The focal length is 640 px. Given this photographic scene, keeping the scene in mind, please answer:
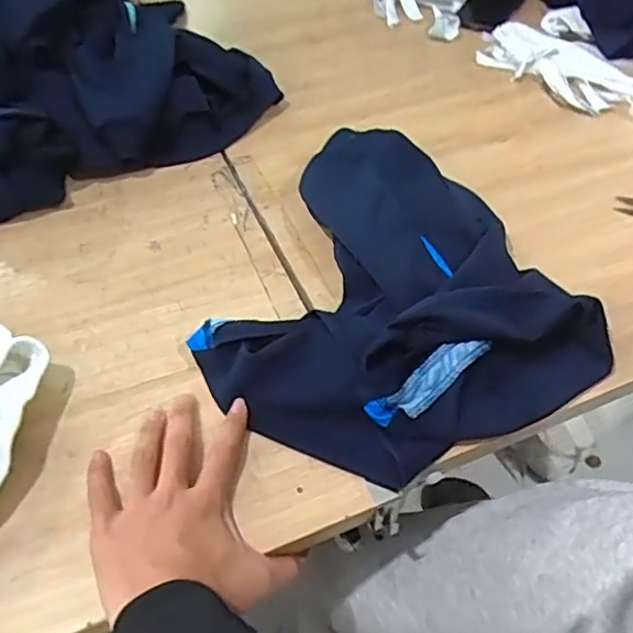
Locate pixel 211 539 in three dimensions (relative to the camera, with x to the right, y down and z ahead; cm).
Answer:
(-7.4, 15.7, 45.1)

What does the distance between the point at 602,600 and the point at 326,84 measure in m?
0.72

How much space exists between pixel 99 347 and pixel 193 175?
0.28m

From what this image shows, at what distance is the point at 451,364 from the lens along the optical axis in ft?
1.76

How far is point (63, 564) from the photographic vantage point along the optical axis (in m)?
0.48

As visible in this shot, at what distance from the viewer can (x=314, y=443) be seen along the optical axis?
52.9cm

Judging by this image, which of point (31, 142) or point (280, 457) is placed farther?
point (31, 142)

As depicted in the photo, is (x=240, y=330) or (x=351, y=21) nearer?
(x=240, y=330)

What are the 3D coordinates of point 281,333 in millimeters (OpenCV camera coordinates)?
(-31, 15, 575)

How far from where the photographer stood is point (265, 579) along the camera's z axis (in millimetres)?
458

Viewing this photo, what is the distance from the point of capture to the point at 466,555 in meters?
0.54

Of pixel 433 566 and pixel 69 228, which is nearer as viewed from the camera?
pixel 433 566

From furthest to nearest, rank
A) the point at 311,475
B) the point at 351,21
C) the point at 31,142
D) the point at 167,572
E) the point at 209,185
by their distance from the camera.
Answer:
the point at 351,21 → the point at 209,185 → the point at 31,142 → the point at 311,475 → the point at 167,572

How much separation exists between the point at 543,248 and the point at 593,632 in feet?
1.25

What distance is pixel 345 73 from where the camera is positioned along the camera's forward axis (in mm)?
923

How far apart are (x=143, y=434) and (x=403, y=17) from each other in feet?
2.62

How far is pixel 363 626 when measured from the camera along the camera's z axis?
0.58 meters

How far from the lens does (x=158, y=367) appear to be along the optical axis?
1.933 ft

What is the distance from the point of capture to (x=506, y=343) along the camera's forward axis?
1.826 feet

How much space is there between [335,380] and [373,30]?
26.26 inches

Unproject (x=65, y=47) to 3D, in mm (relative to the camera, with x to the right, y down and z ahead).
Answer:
(-309, -331, 786)

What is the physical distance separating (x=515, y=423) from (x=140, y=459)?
12.16 inches

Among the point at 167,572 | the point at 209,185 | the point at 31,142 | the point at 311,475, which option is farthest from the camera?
the point at 209,185
